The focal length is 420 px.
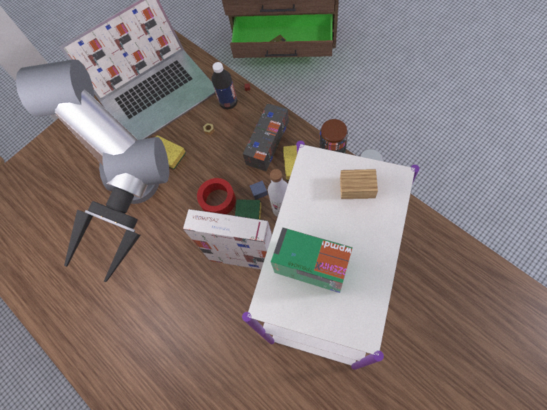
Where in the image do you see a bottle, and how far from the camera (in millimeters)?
[277,190], 1129 millimeters

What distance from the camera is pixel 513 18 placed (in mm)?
2292

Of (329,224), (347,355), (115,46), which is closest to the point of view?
(329,224)

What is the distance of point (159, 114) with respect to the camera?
1454 mm

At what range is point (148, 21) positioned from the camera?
1440mm

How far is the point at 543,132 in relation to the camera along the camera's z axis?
6.603 ft

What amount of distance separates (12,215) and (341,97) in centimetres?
156.4

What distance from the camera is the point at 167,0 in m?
2.579

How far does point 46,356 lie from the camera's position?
181.6 cm

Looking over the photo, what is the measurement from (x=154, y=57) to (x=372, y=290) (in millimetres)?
1195

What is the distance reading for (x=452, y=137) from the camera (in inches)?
80.60

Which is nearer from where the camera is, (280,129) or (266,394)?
(266,394)

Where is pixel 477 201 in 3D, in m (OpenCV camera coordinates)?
(0.918, -0.017, 1.911)

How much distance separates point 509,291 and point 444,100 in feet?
4.162

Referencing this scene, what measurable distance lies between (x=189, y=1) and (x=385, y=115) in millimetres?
1387

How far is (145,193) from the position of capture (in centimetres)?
131.4

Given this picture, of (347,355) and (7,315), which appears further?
(7,315)

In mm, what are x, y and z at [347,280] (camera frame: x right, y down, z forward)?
(127, 131, 736)

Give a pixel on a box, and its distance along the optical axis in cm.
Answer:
(266, 137), 131.1 cm
